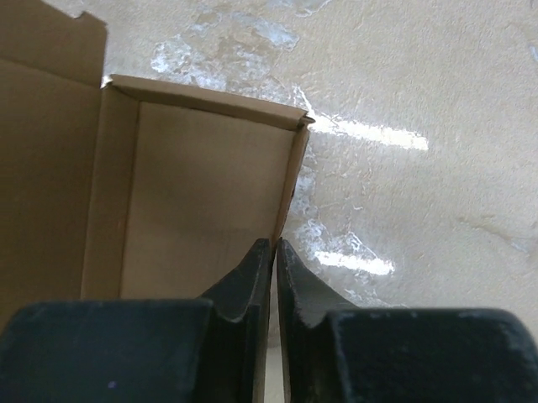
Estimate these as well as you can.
In the approach direction, what's the distance between the fingertips and the cardboard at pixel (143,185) in inches?
Answer:
About 1.0 inches along the axis.
To get my fingers lined up with the cardboard, which way and how far do I move sideways in inches?
Answer:
Close to 2.4 inches to the left.
